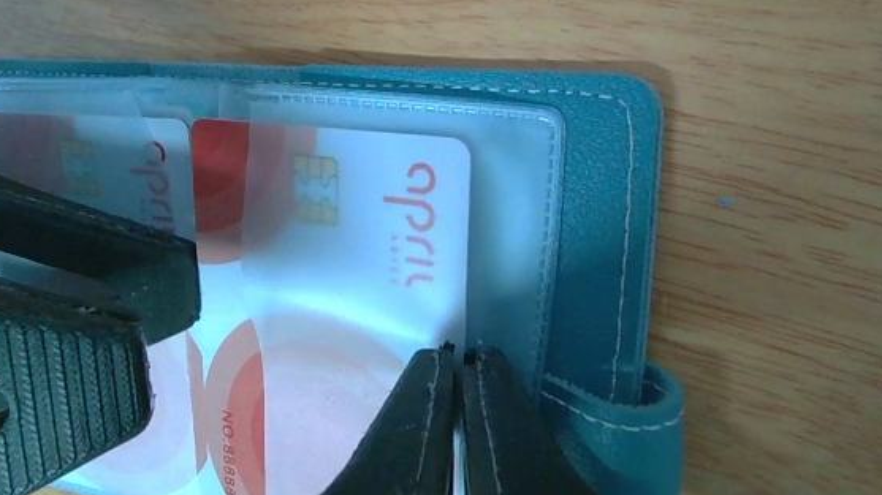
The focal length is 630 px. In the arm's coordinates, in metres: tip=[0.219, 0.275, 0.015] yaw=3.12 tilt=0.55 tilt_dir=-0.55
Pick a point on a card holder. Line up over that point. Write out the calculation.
Card holder: at (612, 407)
Spot straight below the gripper: (458, 382)
Offset right in the image ≈ 0.023 m
Offset up in the image ≈ 0.001 m
Image right, in the arm's axes = (cos(yaw), sin(yaw)) = (cos(3.12), sin(3.12)) = (-1.000, 0.022)
Image up, in the arm's axes = (-sin(yaw), cos(yaw)) = (-0.022, -1.000)
Move = offset right × image right + offset up × image up = 0.023 × (-1.000, 0.022) + 0.001 × (-0.022, -1.000) = (-0.023, 0.000) m
New position = tip + move = (0.219, 0.275) + (-0.023, 0.000) = (0.196, 0.275) m
Length of the move = √((-0.023)² + 0.000²) = 0.023 m
Lined up before moving (within 0.02 m)? 0.023 ≥ 0.02, so no
